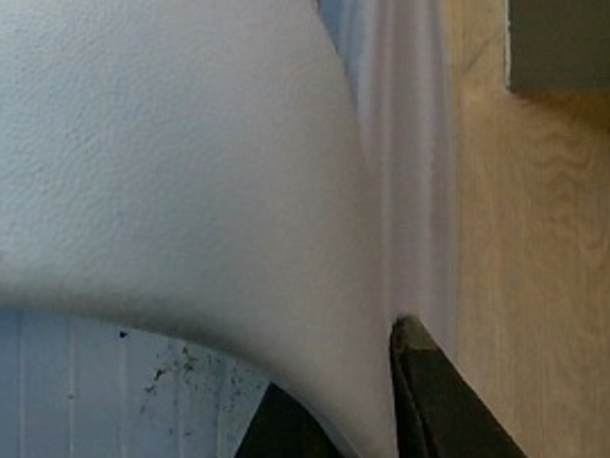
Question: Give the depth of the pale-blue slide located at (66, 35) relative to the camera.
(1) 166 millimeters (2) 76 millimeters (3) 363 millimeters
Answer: 2

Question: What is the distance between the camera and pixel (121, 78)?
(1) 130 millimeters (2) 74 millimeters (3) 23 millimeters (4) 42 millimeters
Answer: 2

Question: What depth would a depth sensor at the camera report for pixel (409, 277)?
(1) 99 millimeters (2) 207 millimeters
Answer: 1

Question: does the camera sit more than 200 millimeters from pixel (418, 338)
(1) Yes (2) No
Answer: 2

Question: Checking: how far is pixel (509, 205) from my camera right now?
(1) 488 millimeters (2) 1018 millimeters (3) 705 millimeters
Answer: 3

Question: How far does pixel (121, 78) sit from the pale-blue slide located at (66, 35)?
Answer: 7 millimeters

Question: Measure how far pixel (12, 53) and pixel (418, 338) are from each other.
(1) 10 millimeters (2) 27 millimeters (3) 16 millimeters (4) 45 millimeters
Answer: 4

